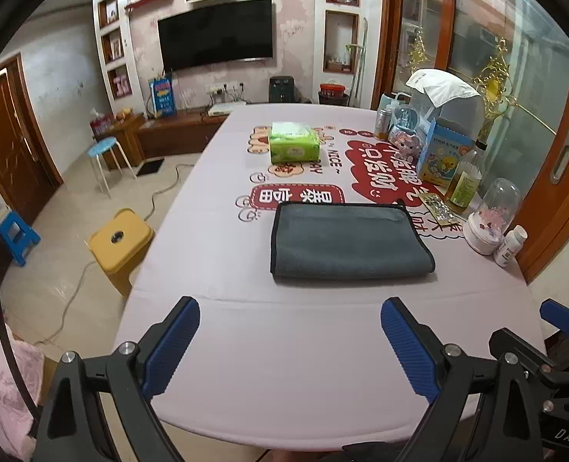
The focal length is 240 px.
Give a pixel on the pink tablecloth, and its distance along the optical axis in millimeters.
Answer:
(289, 359), 302 millimeters

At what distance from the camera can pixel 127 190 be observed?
184.2 centimetres

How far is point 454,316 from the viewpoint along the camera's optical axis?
325 millimetres

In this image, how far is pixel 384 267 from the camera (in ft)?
1.238

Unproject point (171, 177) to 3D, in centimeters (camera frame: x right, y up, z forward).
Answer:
(-101.9, 48.3, 192.3)

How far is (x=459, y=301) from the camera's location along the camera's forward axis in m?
0.343

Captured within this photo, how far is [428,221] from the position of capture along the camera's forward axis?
48.4 centimetres

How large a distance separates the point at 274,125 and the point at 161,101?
2.147m

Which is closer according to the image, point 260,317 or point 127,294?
point 260,317

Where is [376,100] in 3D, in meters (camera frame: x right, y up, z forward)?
(0.701, 1.011, 1.526)

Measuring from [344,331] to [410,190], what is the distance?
427 mm

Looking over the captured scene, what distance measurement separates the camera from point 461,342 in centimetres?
29.0

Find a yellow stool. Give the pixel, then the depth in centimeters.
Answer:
[120,240], 85.0 centimeters

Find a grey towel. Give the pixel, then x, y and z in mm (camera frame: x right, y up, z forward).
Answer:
(347, 240), at (118, -17, 433)

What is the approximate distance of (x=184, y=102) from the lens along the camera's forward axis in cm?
212.1

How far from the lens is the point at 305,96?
6.716 feet

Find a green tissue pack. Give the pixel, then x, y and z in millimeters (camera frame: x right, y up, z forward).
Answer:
(294, 147), at (25, 220, 601)

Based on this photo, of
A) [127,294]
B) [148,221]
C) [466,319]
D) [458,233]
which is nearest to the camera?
[466,319]

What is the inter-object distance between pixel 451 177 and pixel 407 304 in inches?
17.00

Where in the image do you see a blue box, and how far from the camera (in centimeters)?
(445, 157), 51.4 centimeters

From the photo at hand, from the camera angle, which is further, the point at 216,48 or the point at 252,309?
the point at 216,48

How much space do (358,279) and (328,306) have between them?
7.4 cm
